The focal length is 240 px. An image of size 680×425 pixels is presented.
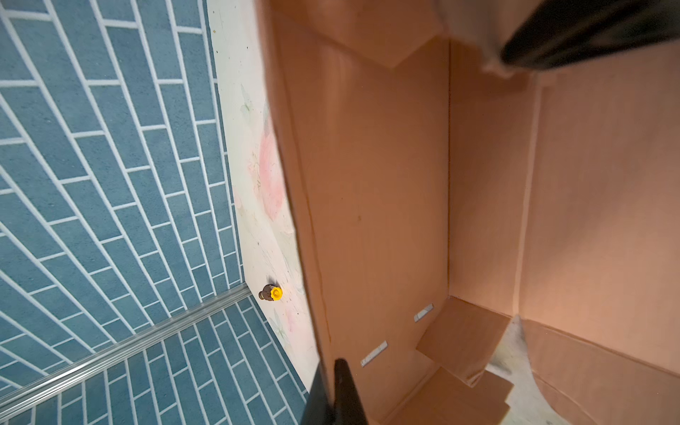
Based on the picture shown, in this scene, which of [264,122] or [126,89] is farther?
[126,89]

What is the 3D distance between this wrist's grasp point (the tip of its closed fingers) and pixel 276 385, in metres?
0.635

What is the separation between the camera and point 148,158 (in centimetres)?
42.0

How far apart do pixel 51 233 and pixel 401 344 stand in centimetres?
56.8

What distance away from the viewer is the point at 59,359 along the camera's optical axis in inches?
21.10

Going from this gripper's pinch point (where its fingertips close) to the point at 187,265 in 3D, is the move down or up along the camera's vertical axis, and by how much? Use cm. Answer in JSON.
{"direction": "down", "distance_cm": 2.8}

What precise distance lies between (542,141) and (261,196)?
1.232 feet

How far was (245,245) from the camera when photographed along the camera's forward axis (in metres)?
0.609

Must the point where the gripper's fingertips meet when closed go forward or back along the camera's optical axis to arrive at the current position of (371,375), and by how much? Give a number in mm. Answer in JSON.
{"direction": "forward", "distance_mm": 34}

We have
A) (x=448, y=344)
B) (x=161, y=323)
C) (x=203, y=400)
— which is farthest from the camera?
(x=161, y=323)

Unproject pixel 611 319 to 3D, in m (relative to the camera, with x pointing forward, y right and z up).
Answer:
(0.105, 0.124, -0.035)

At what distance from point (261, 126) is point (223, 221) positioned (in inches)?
13.19

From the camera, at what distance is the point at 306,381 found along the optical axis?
0.557 meters

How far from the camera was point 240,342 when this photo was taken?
68.6 centimetres

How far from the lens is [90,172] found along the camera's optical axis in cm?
38.0

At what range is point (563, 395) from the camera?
119 mm

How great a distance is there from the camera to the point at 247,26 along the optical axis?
277 millimetres

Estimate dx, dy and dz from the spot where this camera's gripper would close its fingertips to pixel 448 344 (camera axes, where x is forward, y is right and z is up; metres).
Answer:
(0.048, 0.071, -0.012)

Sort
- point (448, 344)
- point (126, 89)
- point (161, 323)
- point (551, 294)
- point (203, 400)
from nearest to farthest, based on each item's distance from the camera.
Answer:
point (551, 294) < point (448, 344) < point (126, 89) < point (203, 400) < point (161, 323)

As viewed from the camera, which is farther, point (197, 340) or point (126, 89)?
point (197, 340)

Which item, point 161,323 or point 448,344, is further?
point 161,323

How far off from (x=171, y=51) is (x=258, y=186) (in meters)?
0.221

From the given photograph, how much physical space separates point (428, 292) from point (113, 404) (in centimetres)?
77.0

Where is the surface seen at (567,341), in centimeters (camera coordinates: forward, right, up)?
(11.9, 11.9, -5.1)

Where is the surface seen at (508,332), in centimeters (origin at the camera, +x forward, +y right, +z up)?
(14.6, 10.9, -5.7)

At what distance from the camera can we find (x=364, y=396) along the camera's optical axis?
5.03 inches

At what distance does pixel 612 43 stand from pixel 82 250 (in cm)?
64.9
